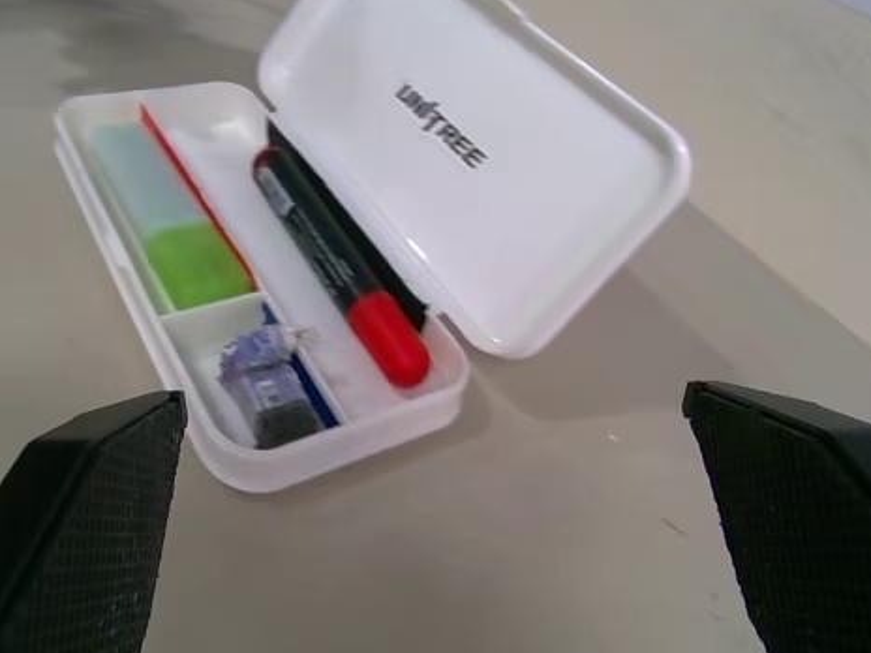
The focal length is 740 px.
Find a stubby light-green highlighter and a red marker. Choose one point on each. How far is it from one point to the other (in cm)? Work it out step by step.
Stubby light-green highlighter: pixel (198, 269), depth ≈ 25.6 cm
Red marker: pixel (370, 306), depth ≈ 25.4 cm
Offset in the image plane ≈ 6.1 cm
Depth offset = 25.6 - 25.4 = 0.2 cm
Total distance = √(offset in the image plane² + depth offset²) = √(6.1² + 0.2²) = 6.1 cm
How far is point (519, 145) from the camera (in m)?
0.25
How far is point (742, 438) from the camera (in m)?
0.09
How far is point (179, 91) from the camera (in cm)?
32.5
